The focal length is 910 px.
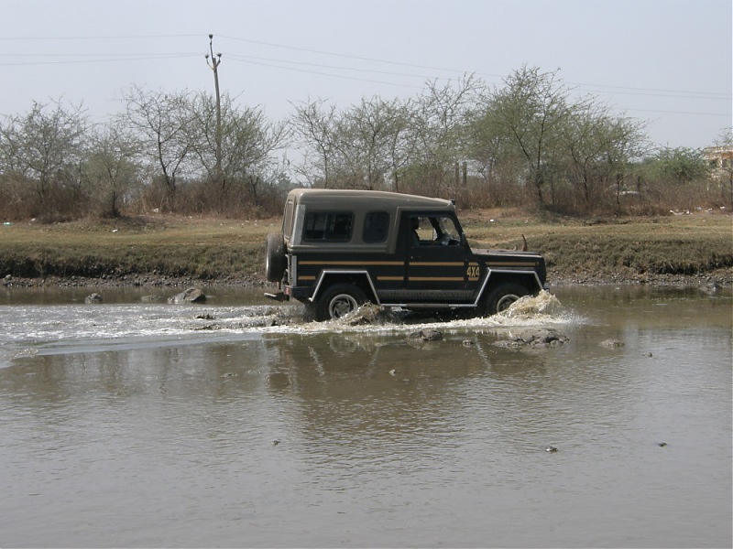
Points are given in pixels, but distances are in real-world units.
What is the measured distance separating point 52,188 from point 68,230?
3987mm

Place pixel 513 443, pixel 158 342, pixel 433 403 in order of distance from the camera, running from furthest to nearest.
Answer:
pixel 158 342, pixel 433 403, pixel 513 443

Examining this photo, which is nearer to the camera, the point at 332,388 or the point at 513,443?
the point at 513,443

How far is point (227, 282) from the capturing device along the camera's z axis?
2305 centimetres

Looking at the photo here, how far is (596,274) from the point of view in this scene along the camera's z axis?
2330 cm

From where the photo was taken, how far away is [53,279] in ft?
75.6

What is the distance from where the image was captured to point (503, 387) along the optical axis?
10594mm

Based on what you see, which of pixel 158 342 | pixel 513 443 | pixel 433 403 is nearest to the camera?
pixel 513 443

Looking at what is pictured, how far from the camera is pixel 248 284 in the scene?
2291cm

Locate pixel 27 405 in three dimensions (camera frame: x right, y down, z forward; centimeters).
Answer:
(-368, 142, 983)

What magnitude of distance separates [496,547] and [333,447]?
250cm

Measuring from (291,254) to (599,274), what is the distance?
10.9 m

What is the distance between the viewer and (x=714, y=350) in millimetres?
12922

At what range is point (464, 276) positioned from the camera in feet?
50.8

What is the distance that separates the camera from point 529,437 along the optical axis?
843 centimetres

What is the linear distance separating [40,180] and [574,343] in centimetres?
2420

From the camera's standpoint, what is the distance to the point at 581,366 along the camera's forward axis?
11820 mm

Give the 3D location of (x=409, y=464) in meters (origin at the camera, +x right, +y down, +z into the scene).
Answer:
(0.36, 1.61, 7.68)

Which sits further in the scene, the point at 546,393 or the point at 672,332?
the point at 672,332

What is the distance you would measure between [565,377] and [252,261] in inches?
550

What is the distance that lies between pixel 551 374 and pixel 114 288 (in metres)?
13.9

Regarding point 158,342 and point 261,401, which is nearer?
point 261,401

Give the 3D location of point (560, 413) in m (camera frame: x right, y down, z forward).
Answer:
(2.00, 1.43, 9.37)
